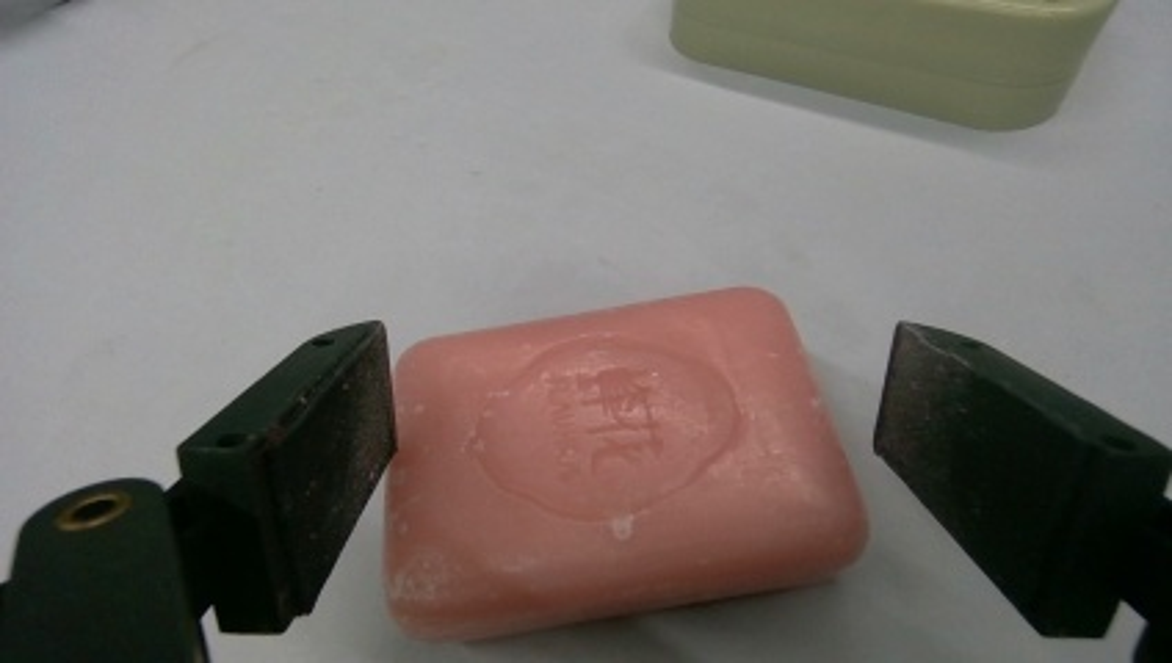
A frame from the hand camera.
If a marble started at the pale green plastic soap dish at <971, 62> and rolled straight toward the left edge of the photo, would it cross the photo's centre line?
yes

Poking the pale green plastic soap dish at <971, 62> so it moves toward the image's vertical centre line: left or right side?
right

